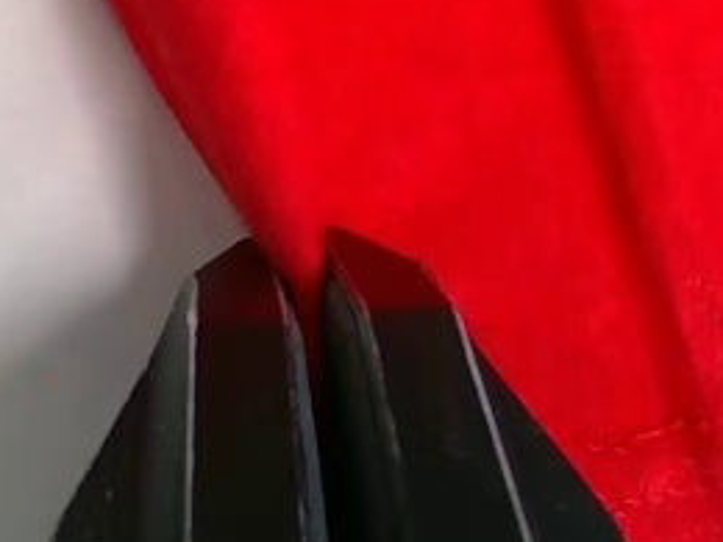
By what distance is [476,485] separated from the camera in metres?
0.067

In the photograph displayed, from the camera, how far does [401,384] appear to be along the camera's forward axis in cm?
7.1

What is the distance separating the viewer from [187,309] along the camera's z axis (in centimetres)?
7.6

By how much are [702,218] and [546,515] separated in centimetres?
6.4

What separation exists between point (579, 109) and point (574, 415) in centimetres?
3.2

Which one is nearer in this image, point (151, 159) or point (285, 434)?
point (285, 434)

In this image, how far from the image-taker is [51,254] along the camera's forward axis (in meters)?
0.094

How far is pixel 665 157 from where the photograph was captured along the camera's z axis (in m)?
0.121

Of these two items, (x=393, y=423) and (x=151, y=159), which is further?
(x=151, y=159)

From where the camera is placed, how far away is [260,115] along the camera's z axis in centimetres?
9.3

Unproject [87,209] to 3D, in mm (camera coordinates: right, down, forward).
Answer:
(-25, -5, 97)

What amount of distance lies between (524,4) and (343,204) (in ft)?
0.111

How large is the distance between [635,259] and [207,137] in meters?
0.047

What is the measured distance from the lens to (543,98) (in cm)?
11.5

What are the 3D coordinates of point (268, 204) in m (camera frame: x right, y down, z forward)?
(-0.008, -0.005, 0.088)

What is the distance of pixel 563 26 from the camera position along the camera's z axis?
11.8 cm

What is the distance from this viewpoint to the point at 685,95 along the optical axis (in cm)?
12.6

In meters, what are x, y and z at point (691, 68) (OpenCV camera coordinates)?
(0.037, -0.023, 0.127)

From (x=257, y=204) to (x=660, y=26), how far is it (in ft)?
0.199
